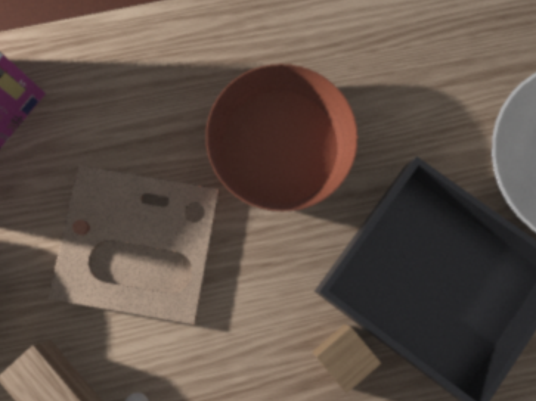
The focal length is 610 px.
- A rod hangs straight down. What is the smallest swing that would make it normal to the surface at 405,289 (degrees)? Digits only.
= 0
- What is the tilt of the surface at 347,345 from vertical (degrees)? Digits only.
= 90
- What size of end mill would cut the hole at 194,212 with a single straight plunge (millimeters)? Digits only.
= 20
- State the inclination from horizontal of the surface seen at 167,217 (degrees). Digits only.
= 0
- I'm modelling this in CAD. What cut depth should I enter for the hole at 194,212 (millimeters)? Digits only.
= 6
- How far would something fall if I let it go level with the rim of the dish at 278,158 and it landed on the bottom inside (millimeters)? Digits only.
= 45
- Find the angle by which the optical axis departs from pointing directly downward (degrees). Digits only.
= 8
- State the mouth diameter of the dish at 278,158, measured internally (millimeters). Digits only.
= 142
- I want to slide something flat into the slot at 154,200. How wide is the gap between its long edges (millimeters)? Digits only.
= 11
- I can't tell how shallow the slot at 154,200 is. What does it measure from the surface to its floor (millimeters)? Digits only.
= 12
